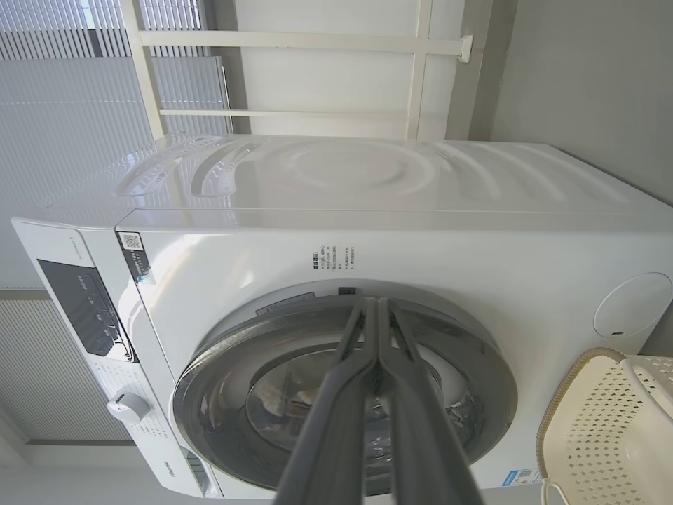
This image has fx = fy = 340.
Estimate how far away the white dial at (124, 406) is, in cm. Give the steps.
Actual size: about 5.2 cm
Endpoints: (110, 399), (144, 416)
Apparent size = sqrt((144 - 110)^2 + (416 - 399)^2) = 38 px
Distance from the camera = focal length * actual size / apparent size = 340 * 5.2 / 38 = 46.5 cm
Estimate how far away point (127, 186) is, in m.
0.427
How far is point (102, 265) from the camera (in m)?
0.362
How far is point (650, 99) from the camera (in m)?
0.487
